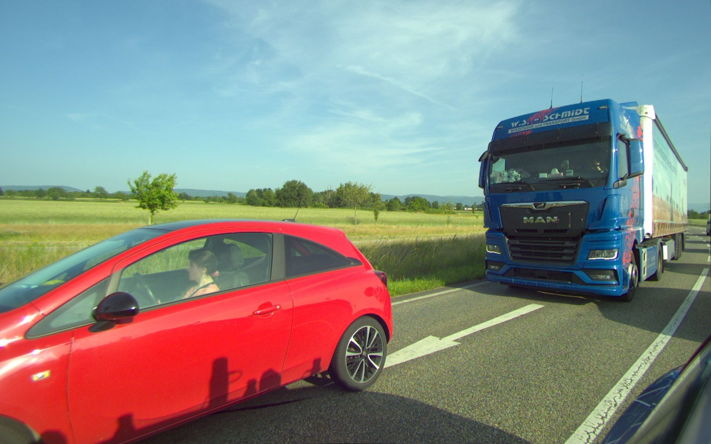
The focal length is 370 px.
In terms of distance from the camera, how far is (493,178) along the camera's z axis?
7.74 meters

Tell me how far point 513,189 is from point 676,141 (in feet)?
27.9

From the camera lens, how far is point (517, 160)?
8.55 meters

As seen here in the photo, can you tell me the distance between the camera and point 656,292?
7536 mm

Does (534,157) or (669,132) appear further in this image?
(669,132)

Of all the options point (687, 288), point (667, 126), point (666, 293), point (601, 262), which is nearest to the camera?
point (601, 262)

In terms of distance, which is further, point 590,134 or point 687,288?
point 687,288

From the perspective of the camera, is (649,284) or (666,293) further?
(649,284)

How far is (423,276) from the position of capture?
9.65 meters

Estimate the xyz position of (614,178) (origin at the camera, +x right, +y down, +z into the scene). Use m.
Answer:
(4.46, -0.63, 6.21)

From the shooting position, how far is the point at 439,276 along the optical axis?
930cm

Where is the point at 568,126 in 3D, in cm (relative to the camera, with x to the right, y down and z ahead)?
(403, -162, 679)

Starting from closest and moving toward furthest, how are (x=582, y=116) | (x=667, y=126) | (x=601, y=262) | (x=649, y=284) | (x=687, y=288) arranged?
(x=601, y=262) → (x=582, y=116) → (x=687, y=288) → (x=649, y=284) → (x=667, y=126)

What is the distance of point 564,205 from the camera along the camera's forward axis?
6.62 metres

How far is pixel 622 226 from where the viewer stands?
6.40 m

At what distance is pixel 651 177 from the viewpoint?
317 inches

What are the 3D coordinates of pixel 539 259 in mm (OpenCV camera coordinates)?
(3552, 762, 6927)

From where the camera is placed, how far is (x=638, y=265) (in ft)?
22.8

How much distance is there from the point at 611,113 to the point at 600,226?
6.26 ft

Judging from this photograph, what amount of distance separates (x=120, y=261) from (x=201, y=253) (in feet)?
1.89

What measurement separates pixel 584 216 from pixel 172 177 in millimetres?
25252

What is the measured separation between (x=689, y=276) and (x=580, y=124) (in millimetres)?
6423

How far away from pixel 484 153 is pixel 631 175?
2.53 m
